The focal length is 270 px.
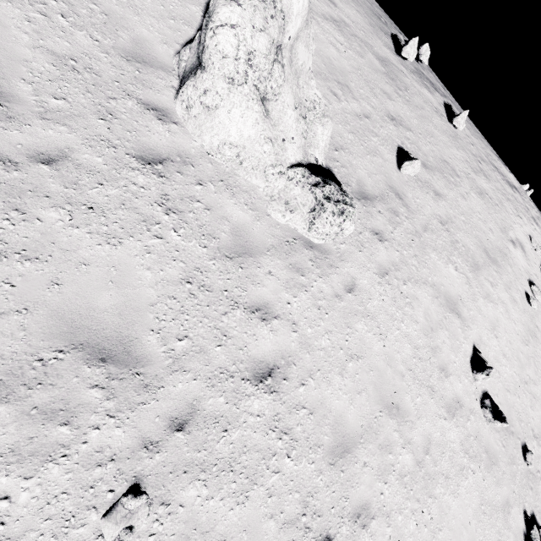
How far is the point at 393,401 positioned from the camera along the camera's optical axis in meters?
6.09

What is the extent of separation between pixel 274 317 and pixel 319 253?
6.39 feet

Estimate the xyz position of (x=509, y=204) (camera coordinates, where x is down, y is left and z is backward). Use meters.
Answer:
(-3.38, -12.17, -13.79)

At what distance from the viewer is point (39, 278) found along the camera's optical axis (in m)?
3.36

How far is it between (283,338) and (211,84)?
184 inches

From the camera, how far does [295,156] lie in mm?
5906

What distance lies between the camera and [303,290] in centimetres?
558

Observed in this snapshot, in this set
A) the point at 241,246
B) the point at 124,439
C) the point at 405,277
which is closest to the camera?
the point at 124,439

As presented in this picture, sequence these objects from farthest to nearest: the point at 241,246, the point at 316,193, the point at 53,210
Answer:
the point at 316,193, the point at 241,246, the point at 53,210

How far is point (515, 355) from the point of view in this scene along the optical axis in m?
10.1

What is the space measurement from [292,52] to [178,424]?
7.04 metres

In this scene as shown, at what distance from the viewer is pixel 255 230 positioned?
5379 millimetres

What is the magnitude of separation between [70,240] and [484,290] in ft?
40.6

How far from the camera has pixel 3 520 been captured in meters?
2.68

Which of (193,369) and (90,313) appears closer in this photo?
(90,313)

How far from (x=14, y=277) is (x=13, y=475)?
2116 mm

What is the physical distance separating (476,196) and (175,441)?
14.1 metres

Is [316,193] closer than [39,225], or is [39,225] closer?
[39,225]

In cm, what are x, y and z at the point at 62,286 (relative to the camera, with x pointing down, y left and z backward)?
(20, 266, -346)

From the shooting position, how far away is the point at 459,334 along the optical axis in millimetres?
8305

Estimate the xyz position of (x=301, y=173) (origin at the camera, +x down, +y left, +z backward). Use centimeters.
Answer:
(-205, -65, -574)

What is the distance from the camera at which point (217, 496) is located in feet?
12.2

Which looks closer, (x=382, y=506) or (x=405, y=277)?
(x=382, y=506)
